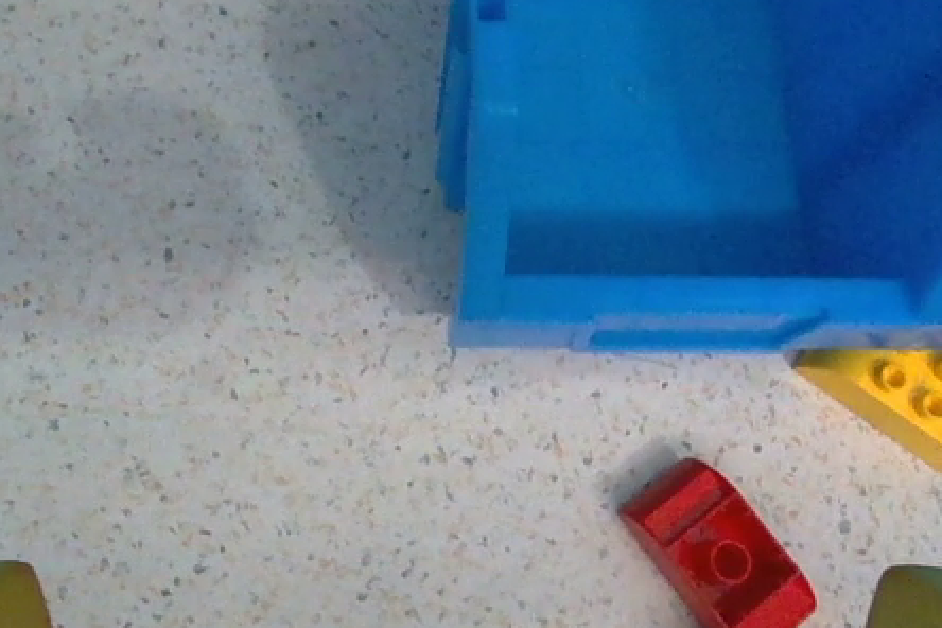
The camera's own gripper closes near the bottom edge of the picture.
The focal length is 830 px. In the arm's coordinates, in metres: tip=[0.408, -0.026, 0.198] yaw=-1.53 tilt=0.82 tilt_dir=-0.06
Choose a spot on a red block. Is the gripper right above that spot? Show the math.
Red block: pixel (699, 529)
Spot straight below the gripper: (397, 602)
Offset right in the picture ~ 0.096 m
Offset up in the picture ~ 0.023 m
Picture right, in the arm's axes = (cos(yaw), sin(yaw)) = (cos(-1.53), sin(-1.53)) = (0.041, -0.999)
Picture up, in the arm's axes = (-sin(yaw), cos(yaw)) = (0.999, 0.041)
Move = offset right * picture right + offset up * picture up = 0.096 * (0.041, -0.999) + 0.023 * (0.999, 0.041) = (0.027, -0.095) m
Goal = tip + move = (0.408, -0.026) + (0.027, -0.095) = (0.435, -0.121) m
Length of the move = sqrt(0.027**2 + (-0.095)**2) = 0.099 m
Lined up (within 0.02 m)? 0.099 >= 0.02, so no
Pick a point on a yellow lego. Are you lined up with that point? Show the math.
Yellow lego: pixel (923, 397)
Spot straight below the gripper: (397, 602)
Offset right in the picture ~ 0.175 m
Offset up in the picture ~ 0.066 m
Picture right, in the arm's axes = (cos(yaw), sin(yaw)) = (cos(-1.53), sin(-1.53)) = (0.041, -0.999)
Picture up, in the arm's axes = (-sin(yaw), cos(yaw)) = (0.999, 0.041)
Move = offset right * picture right + offset up * picture up = 0.175 * (0.041, -0.999) + 0.066 * (0.999, 0.041) = (0.073, -0.172) m
Goal = tip + move = (0.408, -0.026) + (0.073, -0.172) = (0.481, -0.198) m
Length of the move = sqrt(0.073**2 + (-0.172)**2) = 0.187 m
Lined up (within 0.02 m)? 0.187 >= 0.02, so no
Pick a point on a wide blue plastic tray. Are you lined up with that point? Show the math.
Wide blue plastic tray: pixel (777, 83)
Spot straight below the gripper: (397, 602)
Offset right in the picture ~ 0.149 m
Offset up in the picture ~ 0.200 m
Picture right, in the arm's axes = (cos(yaw), sin(yaw)) = (cos(-1.53), sin(-1.53)) = (0.041, -0.999)
Picture up, in the arm's axes = (-sin(yaw), cos(yaw)) = (0.999, 0.041)
Move = offset right * picture right + offset up * picture up = 0.149 * (0.041, -0.999) + 0.200 * (0.999, 0.041) = (0.206, -0.141) m
Goal = tip + move = (0.408, -0.026) + (0.206, -0.141) = (0.614, -0.167) m
Length of the move = sqrt(0.206**2 + (-0.141)**2) = 0.250 m
Lined up (within 0.02 m)? 0.250 >= 0.02, so no
